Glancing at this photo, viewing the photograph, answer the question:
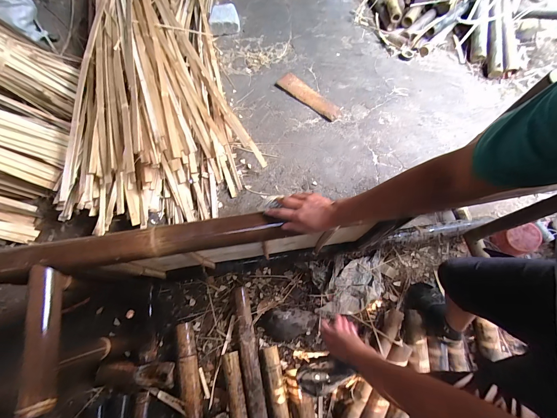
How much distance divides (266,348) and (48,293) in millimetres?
737

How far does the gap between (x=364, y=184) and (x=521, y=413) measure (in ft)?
3.448

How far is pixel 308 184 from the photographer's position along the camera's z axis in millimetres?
1409

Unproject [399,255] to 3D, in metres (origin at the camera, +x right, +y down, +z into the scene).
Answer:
(0.592, 0.230, 1.297)

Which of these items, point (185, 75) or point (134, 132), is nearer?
point (134, 132)

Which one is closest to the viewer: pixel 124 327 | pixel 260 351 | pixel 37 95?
pixel 260 351

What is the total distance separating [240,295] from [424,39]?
6.882 ft

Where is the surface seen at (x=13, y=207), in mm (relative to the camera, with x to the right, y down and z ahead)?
(-1210, -9, 1211)

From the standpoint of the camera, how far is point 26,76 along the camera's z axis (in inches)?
51.58

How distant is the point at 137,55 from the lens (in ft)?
4.595

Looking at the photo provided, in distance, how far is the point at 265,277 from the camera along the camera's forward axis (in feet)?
4.053

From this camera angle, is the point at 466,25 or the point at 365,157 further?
the point at 466,25

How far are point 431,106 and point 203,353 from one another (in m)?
1.840

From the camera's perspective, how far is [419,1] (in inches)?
77.57

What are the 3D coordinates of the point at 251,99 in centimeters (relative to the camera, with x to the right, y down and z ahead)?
(-16.7, -67.3, 163.3)

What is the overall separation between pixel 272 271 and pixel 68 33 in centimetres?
217.0

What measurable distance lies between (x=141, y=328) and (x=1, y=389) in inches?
22.55

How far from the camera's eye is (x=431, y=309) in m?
1.081

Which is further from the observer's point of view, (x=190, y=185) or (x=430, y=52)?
(x=430, y=52)

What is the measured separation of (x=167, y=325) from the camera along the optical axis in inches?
46.08

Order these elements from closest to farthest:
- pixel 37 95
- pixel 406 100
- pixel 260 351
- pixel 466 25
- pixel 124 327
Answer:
pixel 260 351 → pixel 124 327 → pixel 37 95 → pixel 406 100 → pixel 466 25

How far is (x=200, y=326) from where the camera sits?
3.764 ft

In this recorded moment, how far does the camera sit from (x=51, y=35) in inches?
72.16
